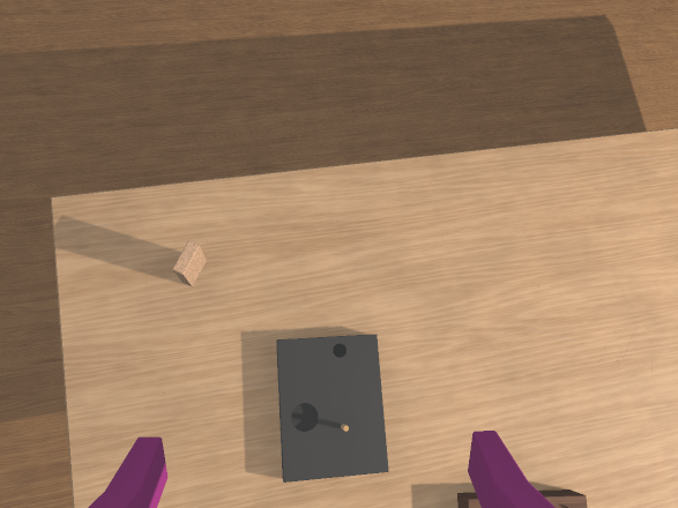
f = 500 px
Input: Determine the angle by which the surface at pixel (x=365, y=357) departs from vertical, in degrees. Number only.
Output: 90
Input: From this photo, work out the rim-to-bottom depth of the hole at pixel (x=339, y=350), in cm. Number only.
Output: 1.0
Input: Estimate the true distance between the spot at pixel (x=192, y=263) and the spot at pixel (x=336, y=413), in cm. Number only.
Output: 20.4
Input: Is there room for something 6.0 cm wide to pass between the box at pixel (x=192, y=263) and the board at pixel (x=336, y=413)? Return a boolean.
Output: true
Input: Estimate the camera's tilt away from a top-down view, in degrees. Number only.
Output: 16
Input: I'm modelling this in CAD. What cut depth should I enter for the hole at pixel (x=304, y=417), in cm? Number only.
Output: 0.8
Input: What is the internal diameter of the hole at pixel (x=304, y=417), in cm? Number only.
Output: 2.7
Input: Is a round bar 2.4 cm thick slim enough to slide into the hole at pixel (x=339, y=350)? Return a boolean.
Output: false
